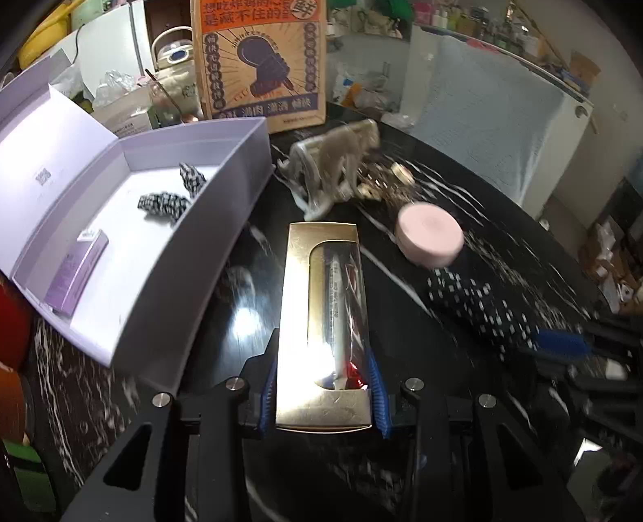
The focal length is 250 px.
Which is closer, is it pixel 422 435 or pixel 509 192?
pixel 422 435

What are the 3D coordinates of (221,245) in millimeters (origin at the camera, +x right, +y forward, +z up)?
(-69, 161, 11)

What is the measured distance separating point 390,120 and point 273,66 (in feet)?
4.73

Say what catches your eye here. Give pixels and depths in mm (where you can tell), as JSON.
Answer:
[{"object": "small purple carton", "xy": [77, 277]}, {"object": "open lilac box", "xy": [201, 224], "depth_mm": 135}, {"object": "gold windowed pen box", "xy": [323, 306], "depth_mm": 93}]

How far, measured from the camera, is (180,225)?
115 mm

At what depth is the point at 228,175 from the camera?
0.510ft

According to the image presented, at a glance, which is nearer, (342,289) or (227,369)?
(342,289)

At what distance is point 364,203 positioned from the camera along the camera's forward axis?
20.8 centimetres

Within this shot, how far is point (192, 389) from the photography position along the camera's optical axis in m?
0.12

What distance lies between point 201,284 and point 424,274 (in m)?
0.15

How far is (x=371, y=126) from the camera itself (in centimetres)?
12.2

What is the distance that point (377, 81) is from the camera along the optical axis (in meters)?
1.67

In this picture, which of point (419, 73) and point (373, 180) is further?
point (419, 73)

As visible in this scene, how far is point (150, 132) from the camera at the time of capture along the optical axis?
0.692ft

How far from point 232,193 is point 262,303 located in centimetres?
8.1

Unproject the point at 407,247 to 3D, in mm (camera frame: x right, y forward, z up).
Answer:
(58, 162, 10)

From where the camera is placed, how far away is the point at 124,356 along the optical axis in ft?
0.26

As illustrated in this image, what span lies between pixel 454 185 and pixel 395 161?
0.233ft
